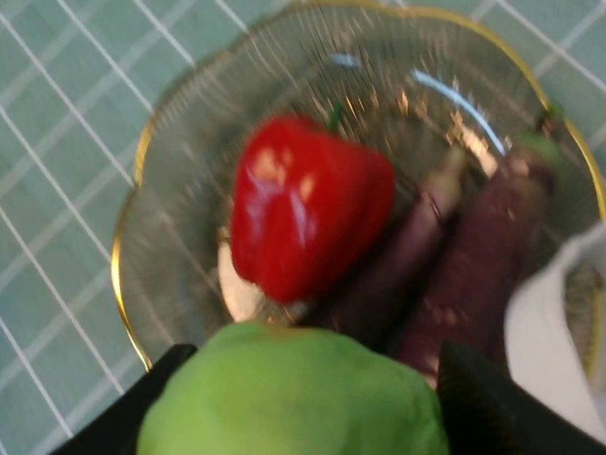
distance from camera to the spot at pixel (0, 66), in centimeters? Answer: 40.9
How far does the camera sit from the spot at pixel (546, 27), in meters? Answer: 0.326
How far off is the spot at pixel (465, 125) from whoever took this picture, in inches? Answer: 12.0
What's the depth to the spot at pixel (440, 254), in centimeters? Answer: 26.5
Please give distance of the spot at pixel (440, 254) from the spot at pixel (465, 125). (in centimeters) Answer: 8.1
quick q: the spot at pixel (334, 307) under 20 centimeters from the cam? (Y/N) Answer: N
